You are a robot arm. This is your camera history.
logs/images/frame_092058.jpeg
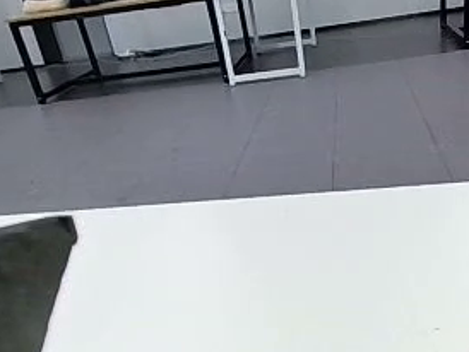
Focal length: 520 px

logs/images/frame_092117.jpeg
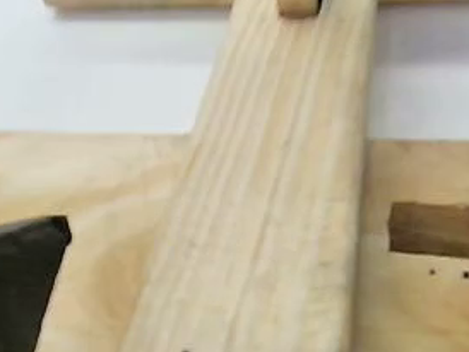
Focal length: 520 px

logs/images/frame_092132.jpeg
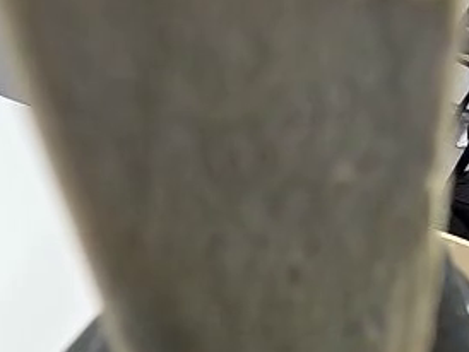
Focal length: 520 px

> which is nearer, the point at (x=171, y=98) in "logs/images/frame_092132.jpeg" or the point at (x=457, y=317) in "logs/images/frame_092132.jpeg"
point at (x=171, y=98) in "logs/images/frame_092132.jpeg"
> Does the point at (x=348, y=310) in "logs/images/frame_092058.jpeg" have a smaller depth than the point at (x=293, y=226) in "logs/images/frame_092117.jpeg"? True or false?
False
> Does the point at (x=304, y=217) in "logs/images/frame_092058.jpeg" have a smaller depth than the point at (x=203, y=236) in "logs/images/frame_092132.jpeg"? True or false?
False
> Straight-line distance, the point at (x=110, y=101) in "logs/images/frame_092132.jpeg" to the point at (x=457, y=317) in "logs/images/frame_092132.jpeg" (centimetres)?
5
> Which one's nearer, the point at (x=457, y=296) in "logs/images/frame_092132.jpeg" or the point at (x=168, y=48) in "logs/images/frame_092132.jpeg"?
point at (x=168, y=48) in "logs/images/frame_092132.jpeg"
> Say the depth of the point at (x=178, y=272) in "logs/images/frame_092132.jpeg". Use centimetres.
5
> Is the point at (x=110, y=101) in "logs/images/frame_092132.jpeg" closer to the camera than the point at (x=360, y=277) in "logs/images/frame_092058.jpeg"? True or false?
True
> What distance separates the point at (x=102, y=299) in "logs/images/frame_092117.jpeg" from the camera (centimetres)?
12
